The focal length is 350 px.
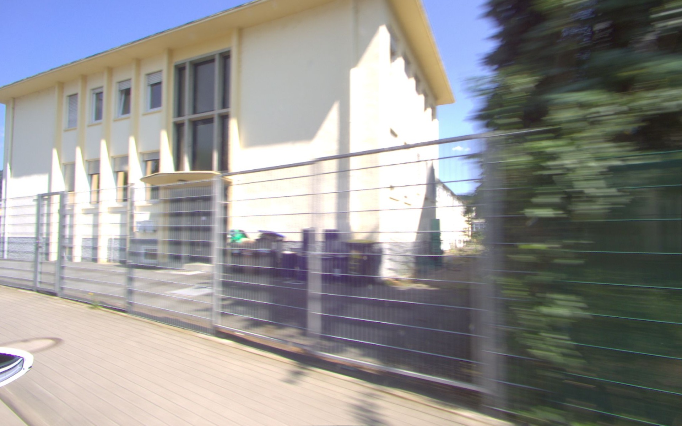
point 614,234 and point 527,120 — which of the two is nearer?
point 614,234

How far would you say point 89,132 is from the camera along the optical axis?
13737 mm

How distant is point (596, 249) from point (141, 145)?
13.7m

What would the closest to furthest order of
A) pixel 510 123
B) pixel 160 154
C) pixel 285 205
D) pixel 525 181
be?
pixel 525 181, pixel 510 123, pixel 285 205, pixel 160 154

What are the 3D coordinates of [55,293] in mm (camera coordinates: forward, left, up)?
(7377, 6041, -1503)

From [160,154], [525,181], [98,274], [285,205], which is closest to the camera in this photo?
[525,181]

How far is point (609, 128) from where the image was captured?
2.69 m

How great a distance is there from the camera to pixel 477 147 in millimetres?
2727

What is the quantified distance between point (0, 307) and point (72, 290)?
3.52 feet

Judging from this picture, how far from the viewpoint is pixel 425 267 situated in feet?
35.2

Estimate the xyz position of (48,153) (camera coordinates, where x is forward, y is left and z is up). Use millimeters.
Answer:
(14916, 12519, 2695)

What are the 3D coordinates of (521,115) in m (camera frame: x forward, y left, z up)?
(3.73, -1.93, 1.07)

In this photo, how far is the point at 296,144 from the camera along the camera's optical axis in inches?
382

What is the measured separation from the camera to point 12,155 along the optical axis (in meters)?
16.0

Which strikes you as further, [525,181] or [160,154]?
[160,154]

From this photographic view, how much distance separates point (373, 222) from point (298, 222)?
2181mm

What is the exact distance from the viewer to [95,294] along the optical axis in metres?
6.08

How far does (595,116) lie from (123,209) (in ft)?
46.0

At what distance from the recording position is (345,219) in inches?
353

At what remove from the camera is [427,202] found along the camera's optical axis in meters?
13.6

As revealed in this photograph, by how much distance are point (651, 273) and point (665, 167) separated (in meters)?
0.97

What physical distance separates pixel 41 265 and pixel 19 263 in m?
1.11

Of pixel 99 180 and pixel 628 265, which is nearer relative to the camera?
pixel 628 265
